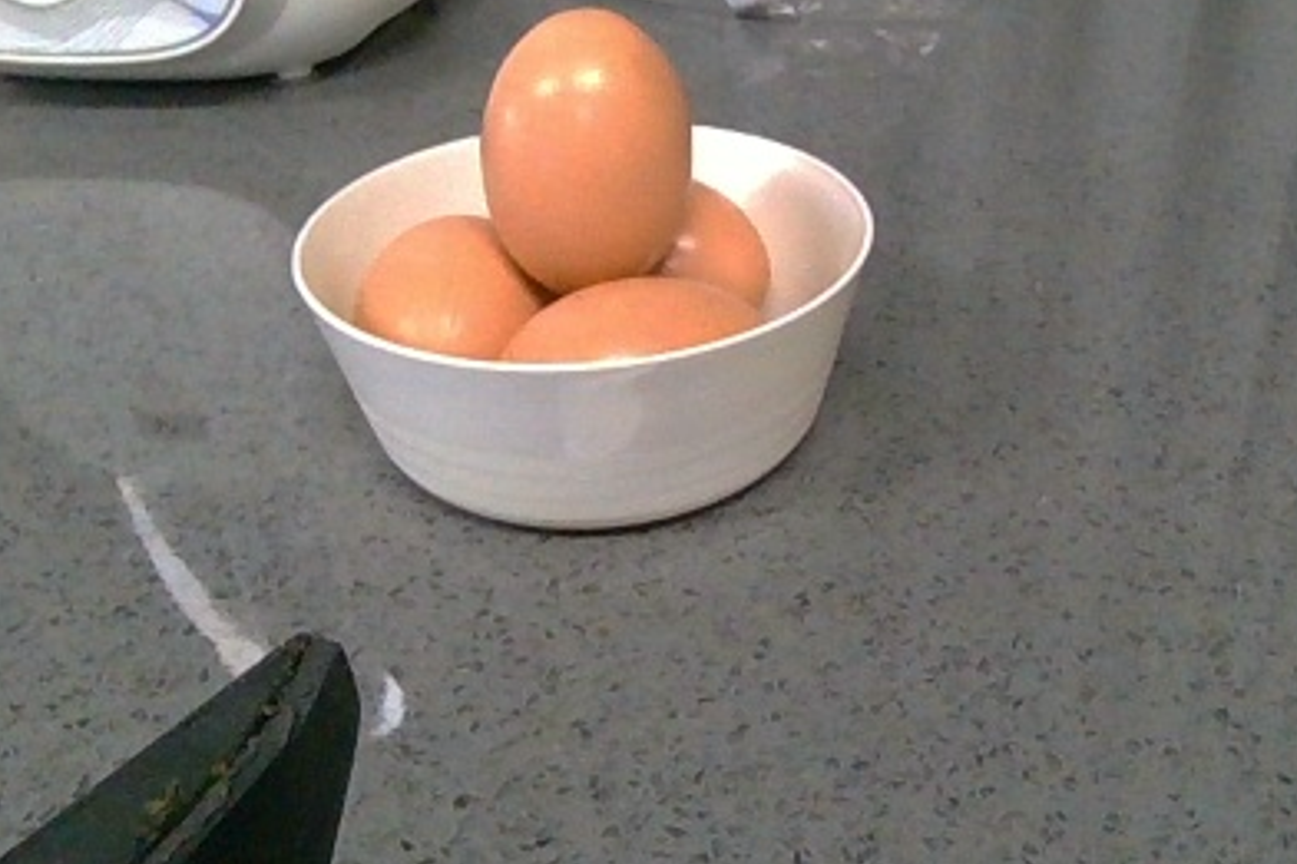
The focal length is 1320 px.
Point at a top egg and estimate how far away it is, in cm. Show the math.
Pixel: (583, 144)
Endpoints: (585, 11), (585, 283)
Span in the image = 283 − 11 = 272 px
Actual span ≈ 5.3 cm
Depth = focal length × actual span / span in the image = 1320 × 5.3 / 272 = 25.7 cm
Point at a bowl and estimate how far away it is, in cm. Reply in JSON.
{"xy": [577, 445], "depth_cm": 23.5}
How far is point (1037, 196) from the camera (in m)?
0.401
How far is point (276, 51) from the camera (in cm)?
47.0
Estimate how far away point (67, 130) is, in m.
0.451
